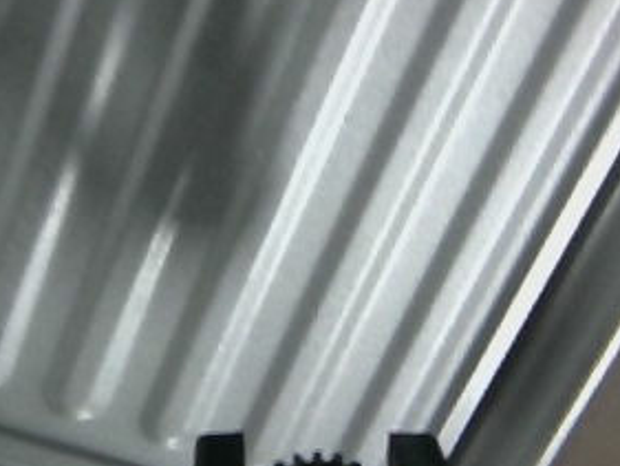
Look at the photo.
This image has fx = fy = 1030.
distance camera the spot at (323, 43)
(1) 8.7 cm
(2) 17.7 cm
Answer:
2
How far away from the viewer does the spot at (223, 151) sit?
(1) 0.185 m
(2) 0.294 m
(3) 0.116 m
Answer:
1
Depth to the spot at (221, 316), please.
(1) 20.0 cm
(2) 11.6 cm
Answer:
1
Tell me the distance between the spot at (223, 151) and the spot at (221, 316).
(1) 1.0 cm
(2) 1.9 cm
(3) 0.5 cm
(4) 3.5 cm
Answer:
4
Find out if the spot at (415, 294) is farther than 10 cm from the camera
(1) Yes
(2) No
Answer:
1
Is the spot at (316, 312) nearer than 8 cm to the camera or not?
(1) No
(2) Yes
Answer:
1
